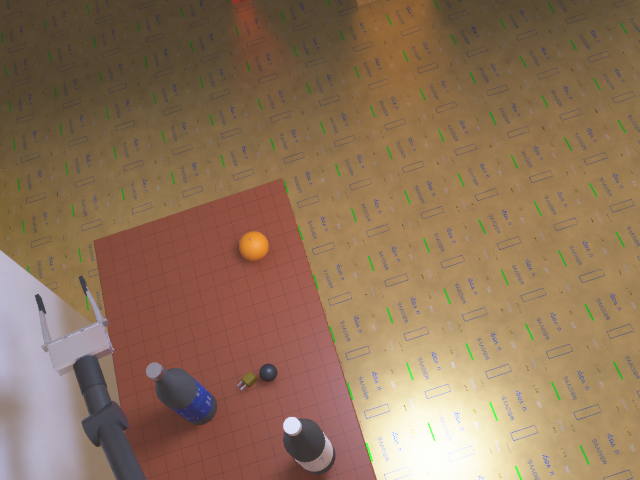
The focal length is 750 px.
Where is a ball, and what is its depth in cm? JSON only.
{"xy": [268, 372], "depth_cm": 163.7}
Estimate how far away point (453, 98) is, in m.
2.72
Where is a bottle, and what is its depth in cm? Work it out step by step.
Pixel: (308, 445)
Edge pixels: (294, 458), (321, 430)
Span in the image = √((321 - 294)² + (458 - 430)²) = 39 px
Real span ≈ 7.2 cm
Depth = focal length · real span / span in the image = 750 · 7.2 / 39 = 138.5 cm
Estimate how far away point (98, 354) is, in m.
1.44
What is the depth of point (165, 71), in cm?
297.8
